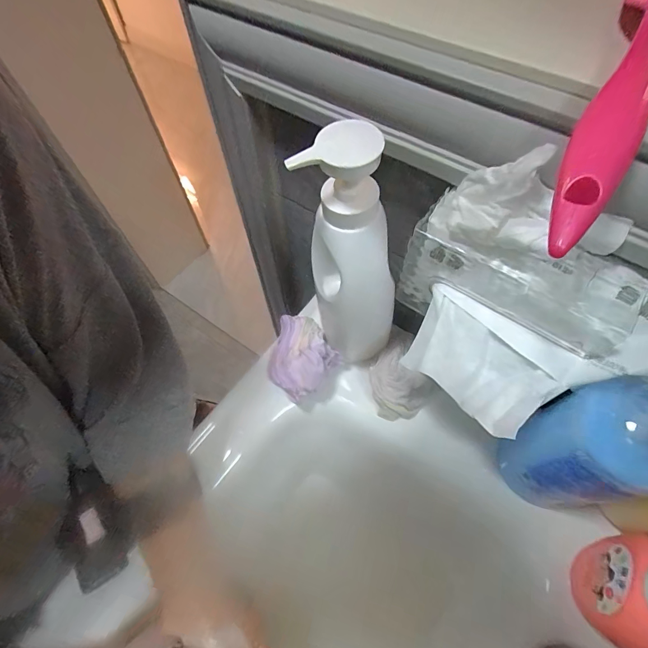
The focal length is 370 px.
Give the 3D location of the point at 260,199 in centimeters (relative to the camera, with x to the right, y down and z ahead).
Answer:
(-9.6, -18.7, 55.7)

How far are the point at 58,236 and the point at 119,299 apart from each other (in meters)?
0.063

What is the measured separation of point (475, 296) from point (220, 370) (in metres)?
1.245

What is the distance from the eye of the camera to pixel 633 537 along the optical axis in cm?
33.4

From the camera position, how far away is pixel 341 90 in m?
0.332

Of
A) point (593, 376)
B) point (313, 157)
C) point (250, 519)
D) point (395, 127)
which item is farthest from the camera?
point (250, 519)

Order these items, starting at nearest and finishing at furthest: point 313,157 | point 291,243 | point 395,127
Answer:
point 313,157 → point 395,127 → point 291,243

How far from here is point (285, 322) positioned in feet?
1.588

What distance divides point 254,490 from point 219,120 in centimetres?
50.7

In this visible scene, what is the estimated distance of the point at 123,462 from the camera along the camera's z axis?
1.095 feet

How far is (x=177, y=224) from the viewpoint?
5.491 ft

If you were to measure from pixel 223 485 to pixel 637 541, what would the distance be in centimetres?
47.9

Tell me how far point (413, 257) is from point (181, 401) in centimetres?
25.0

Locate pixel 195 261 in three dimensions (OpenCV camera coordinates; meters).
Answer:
(-0.590, -0.287, 1.701)

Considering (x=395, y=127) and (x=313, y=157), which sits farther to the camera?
(x=395, y=127)

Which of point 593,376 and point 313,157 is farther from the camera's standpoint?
point 593,376

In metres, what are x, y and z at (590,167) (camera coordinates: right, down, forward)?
(0.137, -0.081, 0.191)

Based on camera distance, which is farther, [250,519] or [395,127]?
[250,519]

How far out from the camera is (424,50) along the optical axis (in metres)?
0.286

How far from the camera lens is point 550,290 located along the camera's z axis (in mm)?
276

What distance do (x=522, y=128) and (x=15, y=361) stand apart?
373mm

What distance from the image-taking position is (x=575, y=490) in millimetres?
318

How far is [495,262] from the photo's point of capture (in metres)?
0.282
